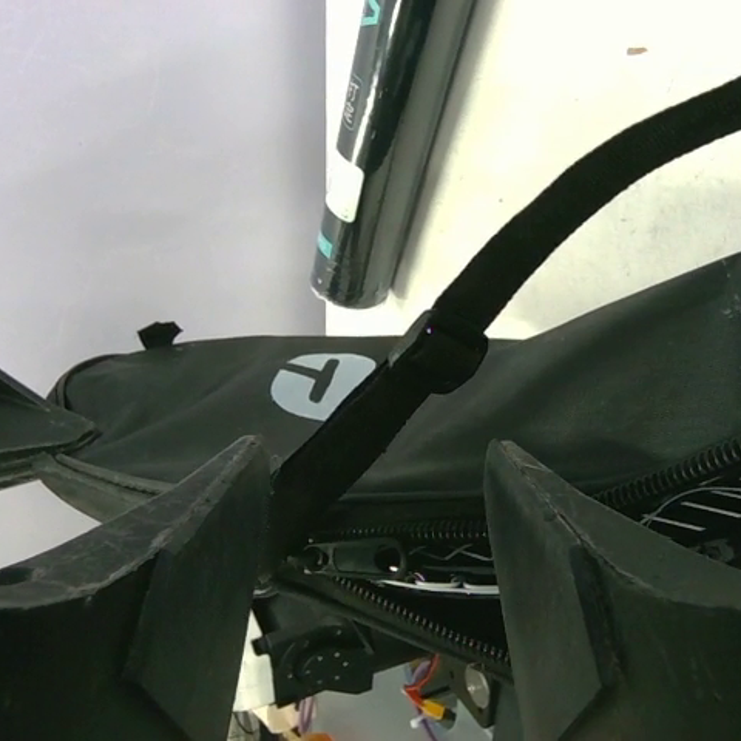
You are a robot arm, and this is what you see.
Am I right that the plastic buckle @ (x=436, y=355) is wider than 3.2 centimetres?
Nope.
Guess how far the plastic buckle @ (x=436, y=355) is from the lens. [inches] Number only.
5.7
